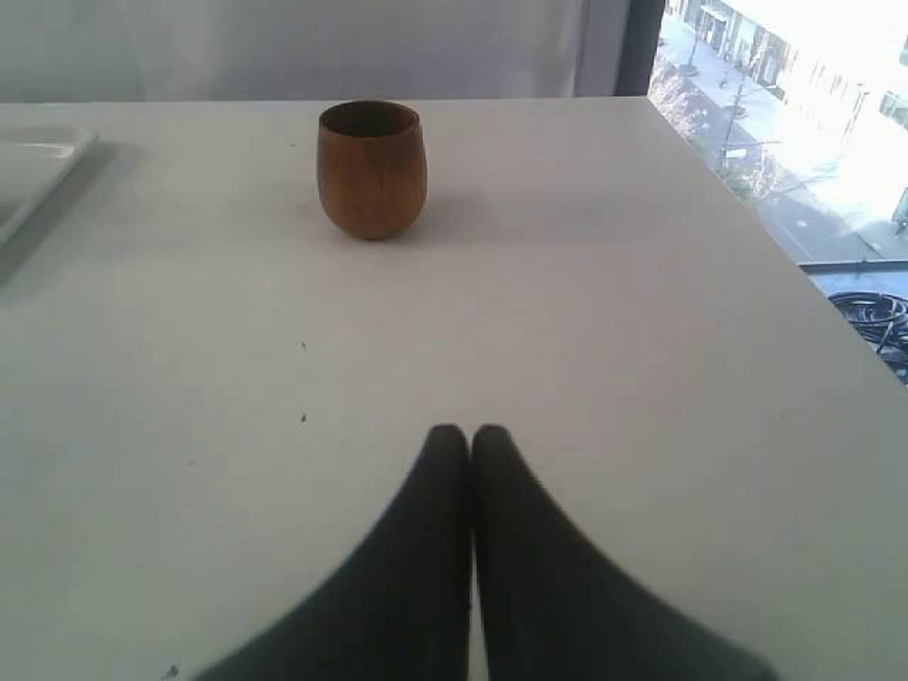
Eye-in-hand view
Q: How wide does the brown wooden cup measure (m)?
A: 0.074 meters
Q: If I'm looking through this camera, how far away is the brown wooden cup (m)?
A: 0.445 meters
